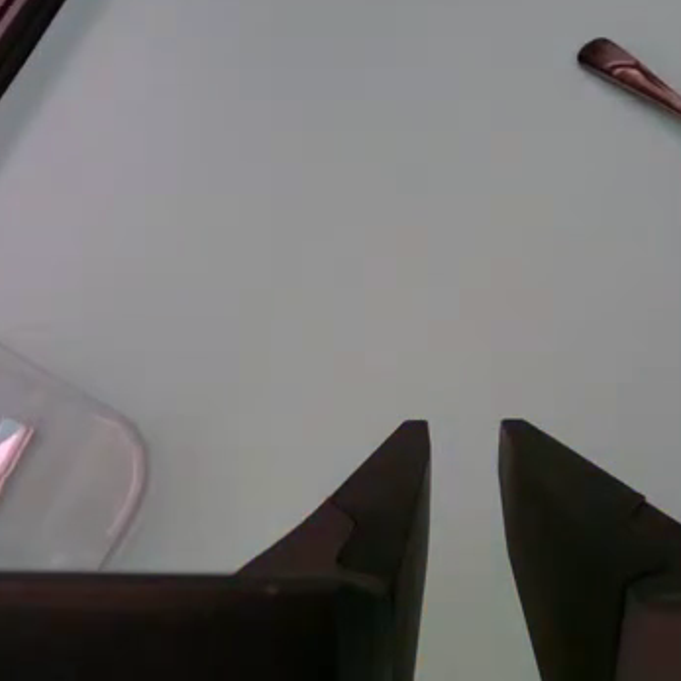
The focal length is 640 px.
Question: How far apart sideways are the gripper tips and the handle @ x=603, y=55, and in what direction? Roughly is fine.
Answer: right: 8 centimetres

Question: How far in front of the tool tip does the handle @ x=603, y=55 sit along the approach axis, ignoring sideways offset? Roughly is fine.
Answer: 20 centimetres

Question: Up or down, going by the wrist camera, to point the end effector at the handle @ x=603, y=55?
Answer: up

